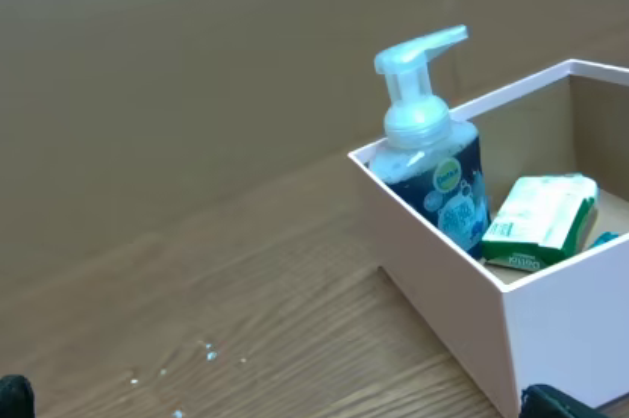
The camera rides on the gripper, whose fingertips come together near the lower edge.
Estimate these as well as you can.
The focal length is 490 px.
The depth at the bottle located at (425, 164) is 0.32 meters.
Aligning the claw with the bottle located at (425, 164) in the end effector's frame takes 0.09 meters right and 0.03 meters down.
